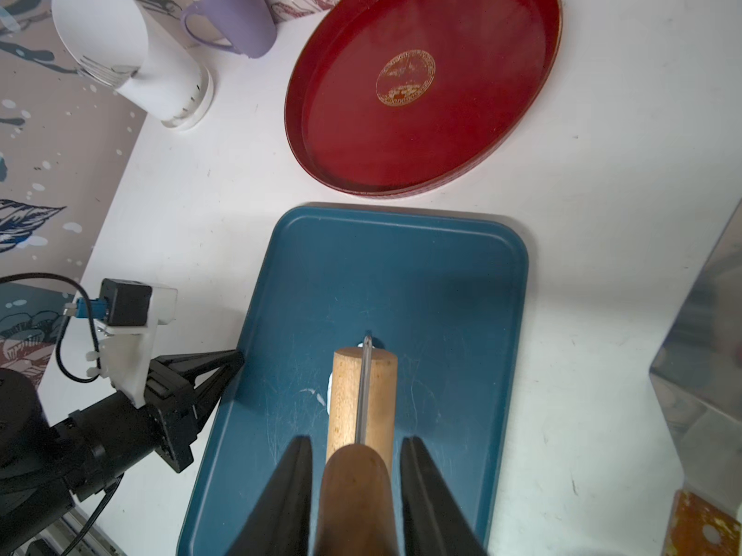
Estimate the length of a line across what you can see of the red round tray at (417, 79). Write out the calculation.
Physical span: about 28.8 cm
Edges: (286, 97), (534, 97)
Apparent span = 534 - 286 = 248 px
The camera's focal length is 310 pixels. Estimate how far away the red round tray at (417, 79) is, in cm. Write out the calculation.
Depth = focal length * physical span / apparent span = 310 * 28.8 / 248 = 36.0 cm
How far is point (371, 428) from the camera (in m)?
0.176
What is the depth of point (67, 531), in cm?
40.8
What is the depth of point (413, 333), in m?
0.279
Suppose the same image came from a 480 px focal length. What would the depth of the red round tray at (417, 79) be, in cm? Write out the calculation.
Depth = focal length * physical span / apparent span = 480 * 28.8 / 248 = 55.7 cm
